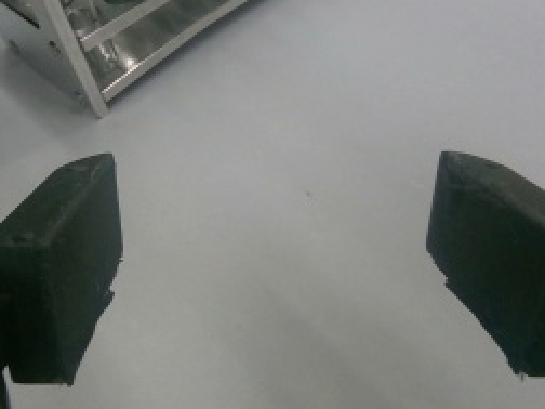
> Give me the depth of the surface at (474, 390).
15.0 cm
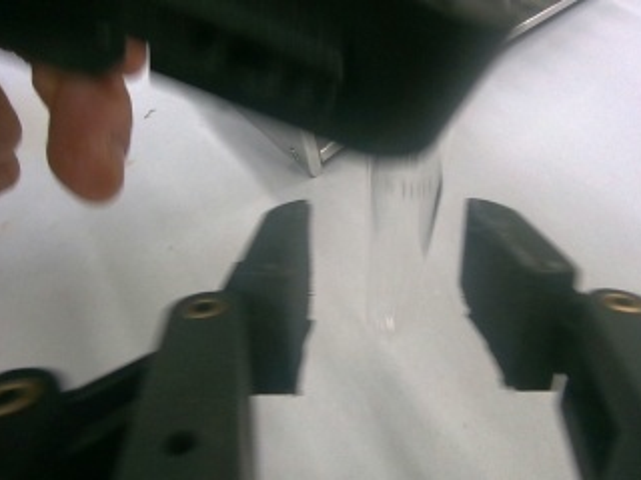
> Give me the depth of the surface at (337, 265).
18.9 cm
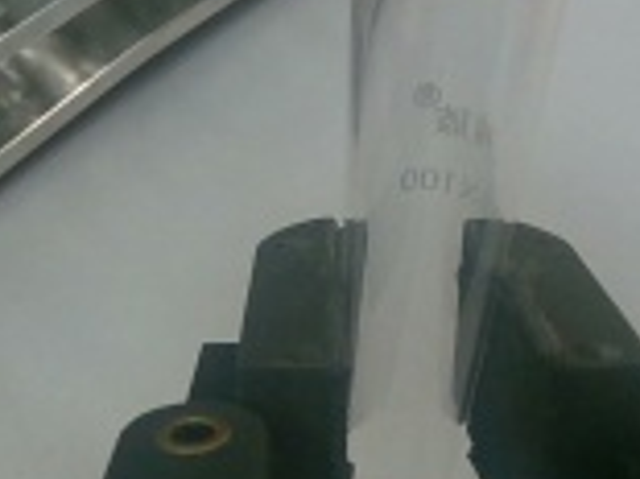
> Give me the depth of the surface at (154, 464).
7.0 cm
